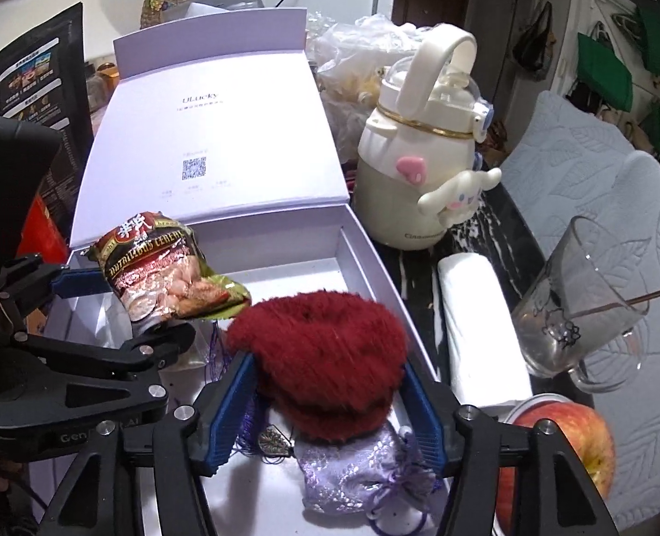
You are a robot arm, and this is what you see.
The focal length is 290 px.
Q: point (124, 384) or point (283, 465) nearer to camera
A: Point (124, 384).
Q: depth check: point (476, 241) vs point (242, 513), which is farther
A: Point (476, 241).
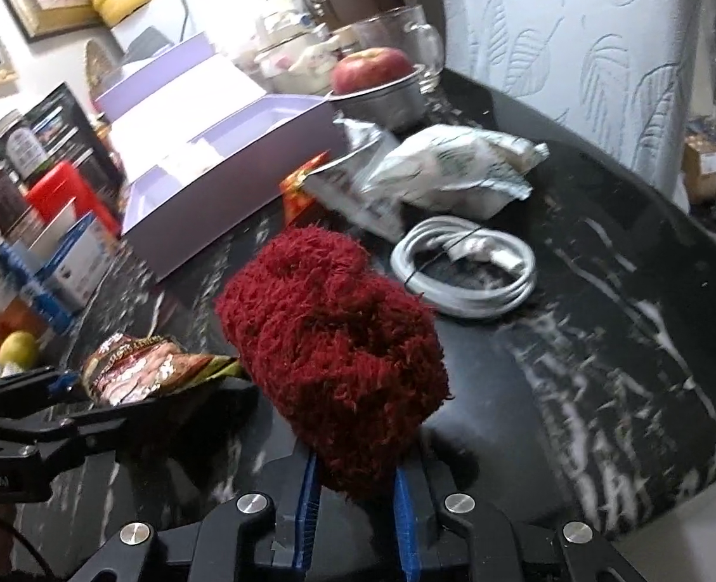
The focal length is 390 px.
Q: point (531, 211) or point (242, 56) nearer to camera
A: Point (531, 211).
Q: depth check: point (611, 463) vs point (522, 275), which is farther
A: Point (522, 275).
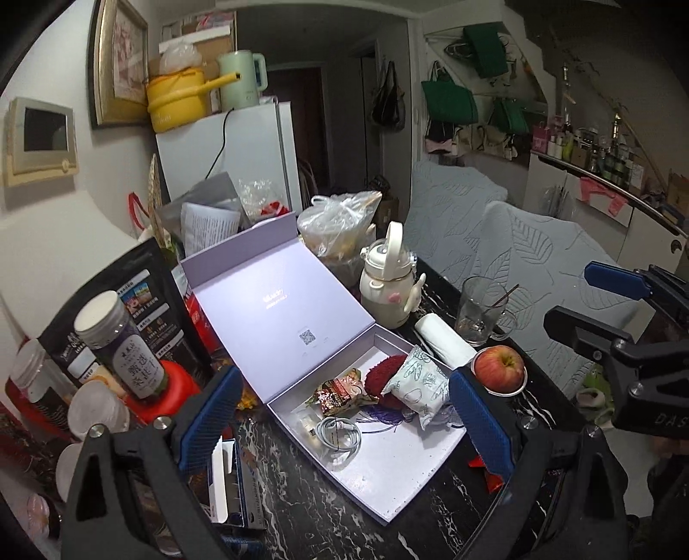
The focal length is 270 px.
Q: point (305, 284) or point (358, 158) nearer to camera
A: Point (305, 284).
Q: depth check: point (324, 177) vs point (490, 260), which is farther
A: Point (324, 177).
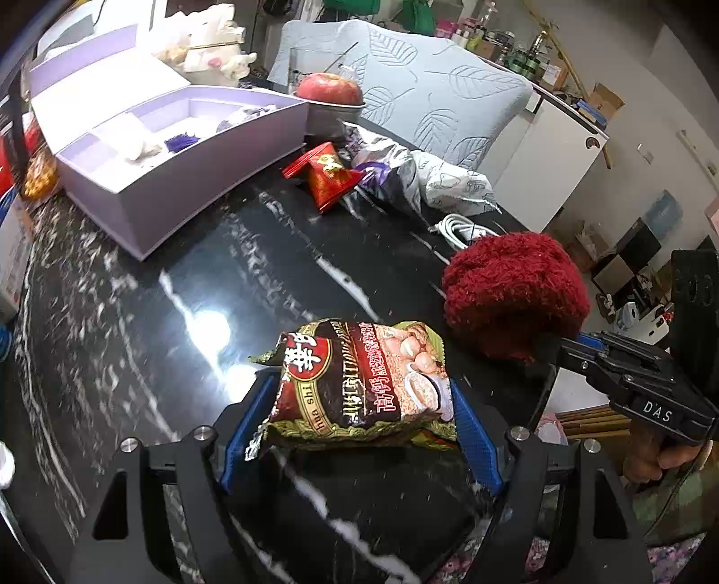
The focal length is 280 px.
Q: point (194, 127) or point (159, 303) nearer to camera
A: Point (159, 303).
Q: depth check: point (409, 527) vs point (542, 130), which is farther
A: Point (542, 130).
